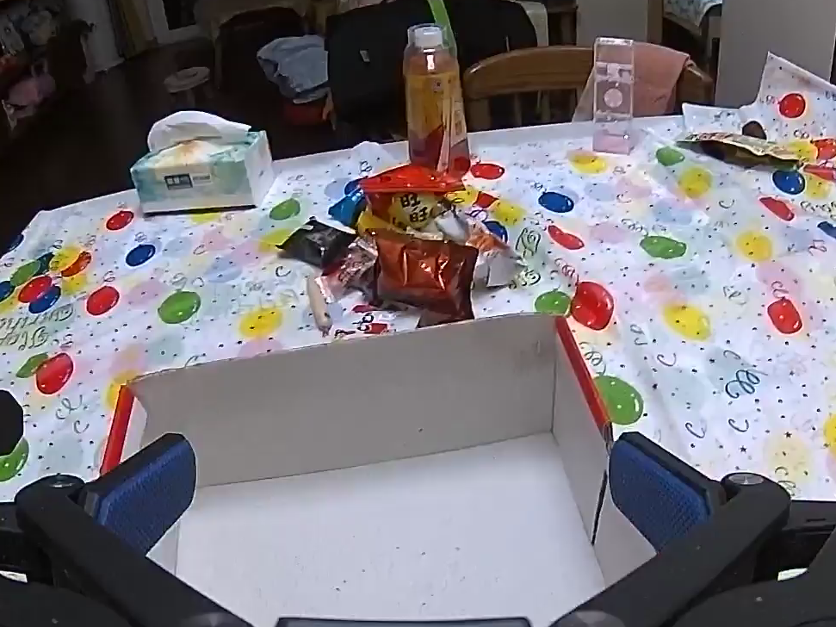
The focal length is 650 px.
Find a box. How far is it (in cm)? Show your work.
Pixel: (187, 176)
Edge pixels: (197, 140), (208, 208)
Apparent span = √((208 − 197)² + (208 − 140)²) = 69 px
True span ≈ 8.4 cm
Distance = focal length × true span / apparent span = 650 × 8.4 / 69 = 79.1 cm
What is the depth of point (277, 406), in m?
0.40
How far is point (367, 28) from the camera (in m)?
2.02
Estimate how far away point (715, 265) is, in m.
0.56
